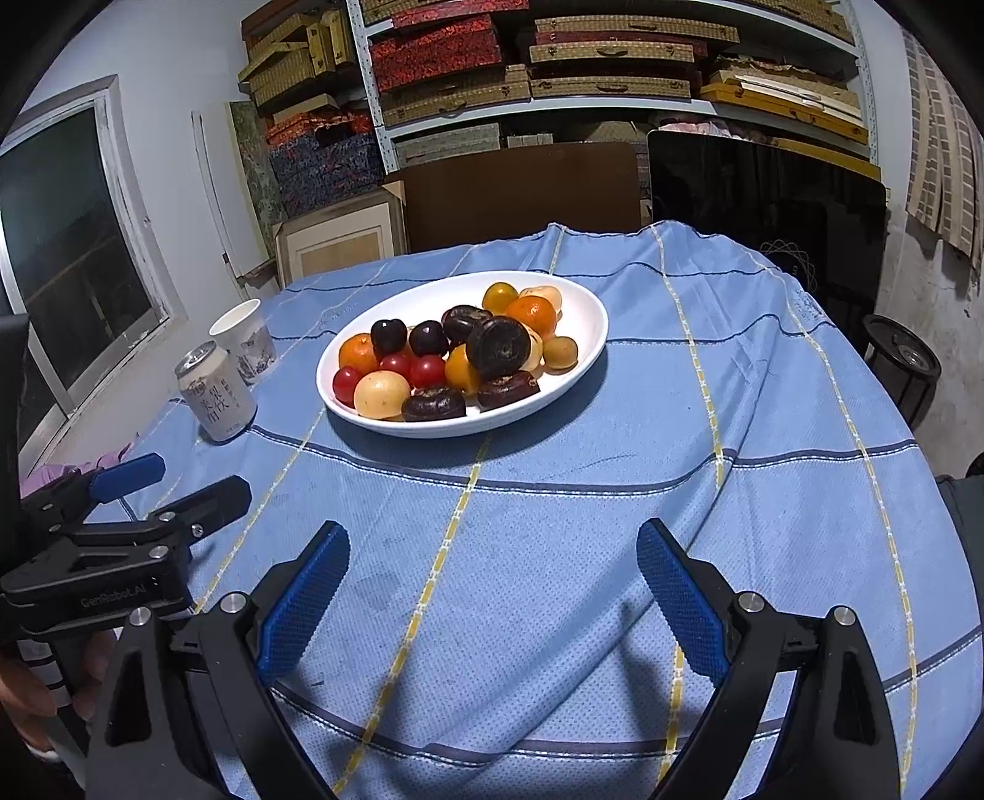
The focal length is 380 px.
1. How wide is the dark brown round fruit located at (497, 348) where the fingers would close on it in millimetres? Number only.
43
2. From the camera's point of view, which is nearer: the paper cup or the drink can?
drink can
